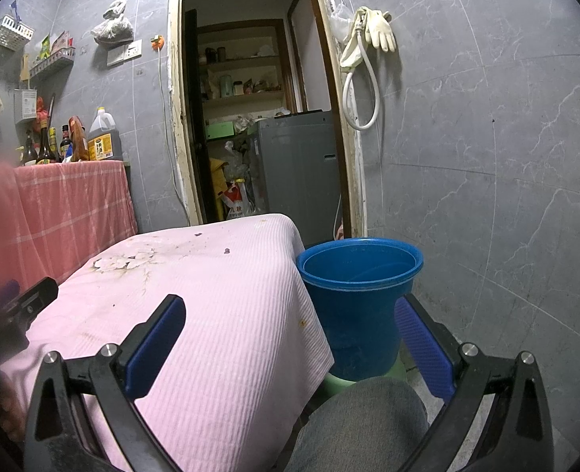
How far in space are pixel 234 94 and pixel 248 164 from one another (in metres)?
0.807

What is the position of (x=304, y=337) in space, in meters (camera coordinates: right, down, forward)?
(0.020, 0.137, 0.309)

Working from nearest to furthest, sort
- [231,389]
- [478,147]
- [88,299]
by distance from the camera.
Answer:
1. [231,389]
2. [88,299]
3. [478,147]

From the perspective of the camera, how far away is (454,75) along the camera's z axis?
466 millimetres

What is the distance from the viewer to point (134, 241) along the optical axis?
492 millimetres

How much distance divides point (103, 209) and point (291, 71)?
6.537 feet

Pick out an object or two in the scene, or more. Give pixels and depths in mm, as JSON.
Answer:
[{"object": "blue bucket", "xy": [357, 293], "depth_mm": 384}]

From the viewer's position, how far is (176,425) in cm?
11.8

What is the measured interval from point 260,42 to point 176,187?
1.953 metres

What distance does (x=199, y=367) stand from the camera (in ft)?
0.553

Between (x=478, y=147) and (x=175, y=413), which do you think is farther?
(x=478, y=147)

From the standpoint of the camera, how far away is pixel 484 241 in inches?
20.86

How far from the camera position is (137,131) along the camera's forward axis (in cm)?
76.1

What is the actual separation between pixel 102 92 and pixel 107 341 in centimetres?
104.0

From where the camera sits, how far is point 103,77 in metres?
0.635

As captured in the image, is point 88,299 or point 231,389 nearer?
point 231,389

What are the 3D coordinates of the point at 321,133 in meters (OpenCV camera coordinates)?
(0.184, -0.585, 1.305)

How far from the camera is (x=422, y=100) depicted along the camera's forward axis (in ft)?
2.096
